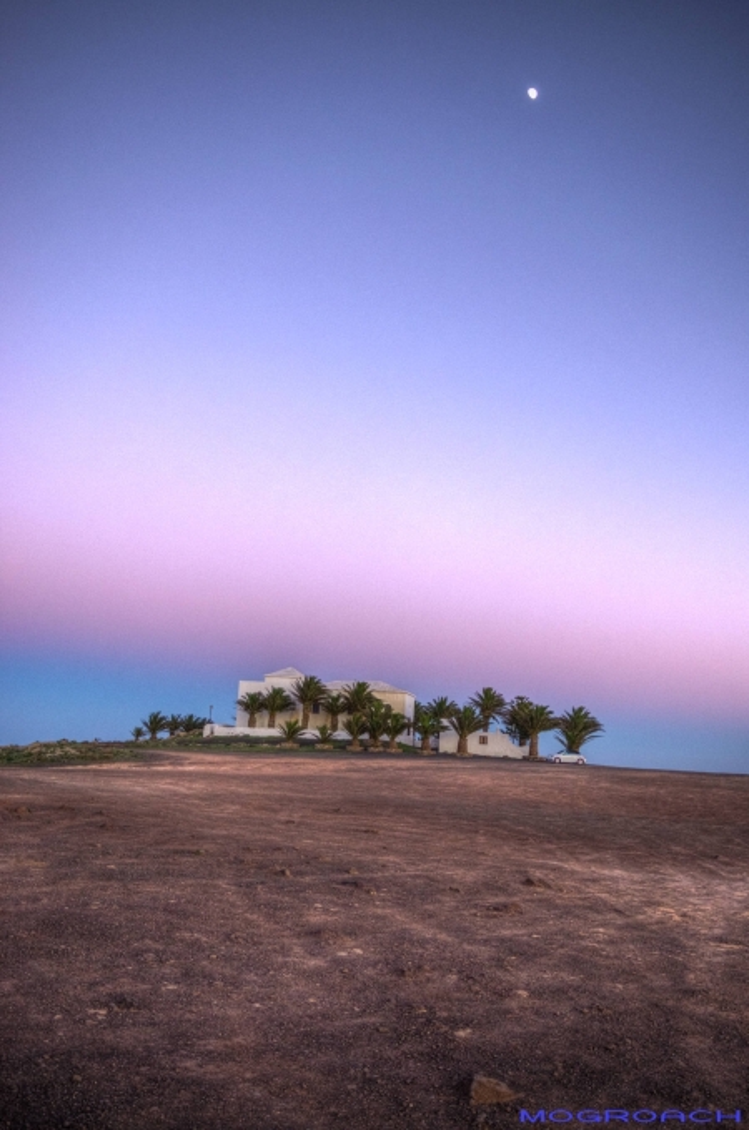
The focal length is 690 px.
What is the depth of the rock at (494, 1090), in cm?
369.7
